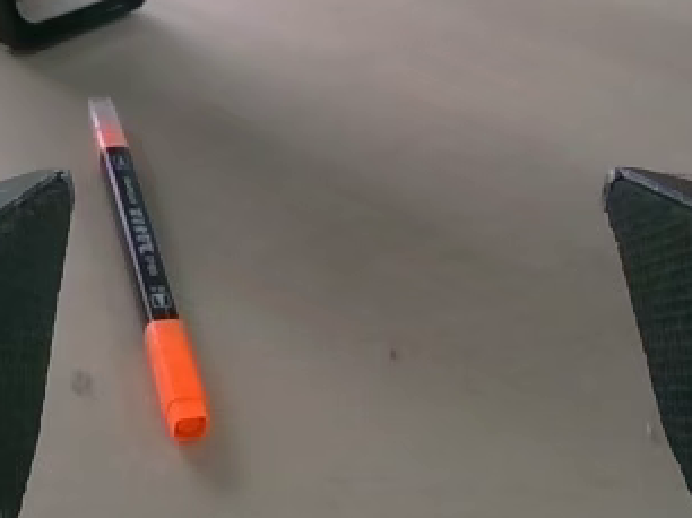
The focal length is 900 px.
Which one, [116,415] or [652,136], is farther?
[652,136]

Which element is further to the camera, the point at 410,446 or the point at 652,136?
the point at 652,136

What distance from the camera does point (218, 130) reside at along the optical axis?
0.324 m

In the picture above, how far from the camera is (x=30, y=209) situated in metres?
0.085

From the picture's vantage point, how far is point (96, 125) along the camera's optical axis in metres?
0.299

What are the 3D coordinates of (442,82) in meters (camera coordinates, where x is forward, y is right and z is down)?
(0.386, 0.041, -0.076)

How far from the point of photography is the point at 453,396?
243mm

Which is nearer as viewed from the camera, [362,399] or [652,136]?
[362,399]

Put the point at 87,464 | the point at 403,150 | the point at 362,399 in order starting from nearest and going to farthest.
the point at 87,464, the point at 362,399, the point at 403,150

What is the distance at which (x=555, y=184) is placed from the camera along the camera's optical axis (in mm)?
335

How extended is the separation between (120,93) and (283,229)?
0.316 ft

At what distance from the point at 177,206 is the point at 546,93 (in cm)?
18.8

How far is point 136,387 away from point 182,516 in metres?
0.038

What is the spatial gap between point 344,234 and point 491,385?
6.9cm

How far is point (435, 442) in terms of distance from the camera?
23.0 cm

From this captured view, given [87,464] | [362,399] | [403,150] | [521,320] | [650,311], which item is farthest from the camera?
[403,150]

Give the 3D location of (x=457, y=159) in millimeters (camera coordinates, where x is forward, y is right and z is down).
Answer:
(338, 41, -37)

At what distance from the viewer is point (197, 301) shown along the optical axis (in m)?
0.251

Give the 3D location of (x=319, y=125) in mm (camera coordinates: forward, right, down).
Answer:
(338, -10, -51)

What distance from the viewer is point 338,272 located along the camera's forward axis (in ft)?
0.896

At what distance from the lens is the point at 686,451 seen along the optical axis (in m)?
0.093

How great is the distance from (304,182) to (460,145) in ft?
0.234

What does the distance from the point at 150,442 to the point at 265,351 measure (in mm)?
43
